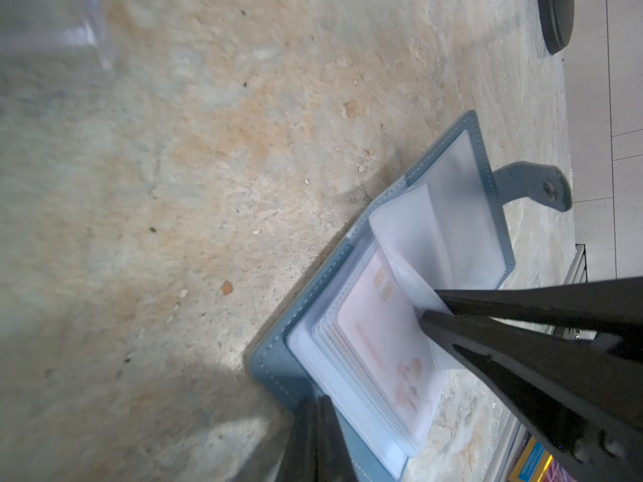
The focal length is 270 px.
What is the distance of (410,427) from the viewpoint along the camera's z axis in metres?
0.117

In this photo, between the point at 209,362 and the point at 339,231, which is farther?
the point at 339,231

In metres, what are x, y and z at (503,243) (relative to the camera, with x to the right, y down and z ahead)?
(0.112, 0.002, 0.169)

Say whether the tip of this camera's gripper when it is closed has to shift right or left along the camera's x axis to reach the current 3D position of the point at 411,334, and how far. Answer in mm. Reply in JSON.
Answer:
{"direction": "right", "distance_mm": 44}

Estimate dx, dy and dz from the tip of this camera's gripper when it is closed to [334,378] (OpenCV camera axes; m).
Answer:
(0.008, -0.010, 0.004)

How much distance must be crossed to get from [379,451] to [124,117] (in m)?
0.140

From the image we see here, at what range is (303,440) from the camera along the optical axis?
0.068 meters

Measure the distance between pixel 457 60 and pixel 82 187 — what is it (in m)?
0.224

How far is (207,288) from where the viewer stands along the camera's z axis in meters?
0.077

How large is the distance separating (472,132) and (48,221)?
17.2 cm

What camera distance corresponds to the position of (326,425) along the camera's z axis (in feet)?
0.242

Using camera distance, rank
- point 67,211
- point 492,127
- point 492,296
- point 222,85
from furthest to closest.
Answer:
point 492,127, point 492,296, point 222,85, point 67,211

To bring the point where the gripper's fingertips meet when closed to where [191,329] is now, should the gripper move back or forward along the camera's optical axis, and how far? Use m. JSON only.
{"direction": "back", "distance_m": 0.018}

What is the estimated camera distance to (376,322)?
106 millimetres

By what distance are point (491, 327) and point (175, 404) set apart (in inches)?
4.18

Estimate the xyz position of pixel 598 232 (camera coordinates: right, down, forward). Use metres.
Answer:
(0.522, -0.013, 0.524)

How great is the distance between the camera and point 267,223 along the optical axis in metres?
0.090

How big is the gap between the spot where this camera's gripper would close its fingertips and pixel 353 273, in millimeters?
48

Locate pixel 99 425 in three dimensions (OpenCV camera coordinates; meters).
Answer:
(-0.052, 0.040, 0.059)

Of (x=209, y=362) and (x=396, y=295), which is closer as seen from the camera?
(x=209, y=362)

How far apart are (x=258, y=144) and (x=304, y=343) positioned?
0.063m

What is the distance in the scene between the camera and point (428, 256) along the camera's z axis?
131 mm

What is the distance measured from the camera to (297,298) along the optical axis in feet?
0.306

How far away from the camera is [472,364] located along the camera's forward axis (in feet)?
0.369

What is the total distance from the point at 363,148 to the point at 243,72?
5.8cm

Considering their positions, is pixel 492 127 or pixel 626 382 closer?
pixel 626 382

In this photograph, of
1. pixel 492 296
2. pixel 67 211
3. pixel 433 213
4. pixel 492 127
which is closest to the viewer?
pixel 67 211
